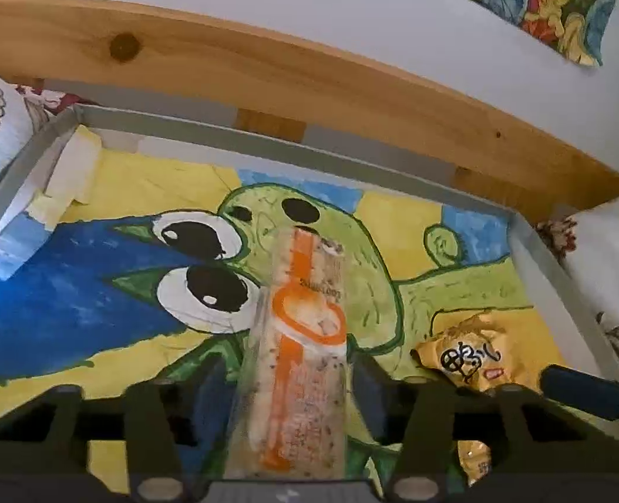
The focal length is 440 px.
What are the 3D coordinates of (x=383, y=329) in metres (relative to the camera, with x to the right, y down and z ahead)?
(0.040, 0.042, 0.228)

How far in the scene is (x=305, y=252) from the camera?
20.2 centimetres

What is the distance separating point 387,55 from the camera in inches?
13.19

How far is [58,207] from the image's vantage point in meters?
0.201

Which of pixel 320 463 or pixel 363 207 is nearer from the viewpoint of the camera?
pixel 320 463

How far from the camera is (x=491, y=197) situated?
34.8cm

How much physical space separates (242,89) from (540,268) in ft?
0.823

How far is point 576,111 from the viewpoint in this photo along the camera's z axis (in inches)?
15.83

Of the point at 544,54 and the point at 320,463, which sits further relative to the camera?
the point at 544,54

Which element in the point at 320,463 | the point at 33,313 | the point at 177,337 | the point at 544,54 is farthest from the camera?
the point at 544,54

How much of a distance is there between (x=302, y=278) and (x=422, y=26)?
0.266m

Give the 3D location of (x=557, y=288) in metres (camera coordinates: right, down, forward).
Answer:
(0.182, 0.026, 0.282)

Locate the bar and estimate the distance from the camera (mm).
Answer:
(298, 354), 159 mm

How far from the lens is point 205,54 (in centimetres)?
24.6

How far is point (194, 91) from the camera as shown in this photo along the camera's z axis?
0.840ft

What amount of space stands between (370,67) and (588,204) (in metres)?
0.276

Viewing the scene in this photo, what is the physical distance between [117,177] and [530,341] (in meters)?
0.283

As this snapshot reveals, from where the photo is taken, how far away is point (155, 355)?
0.171 metres
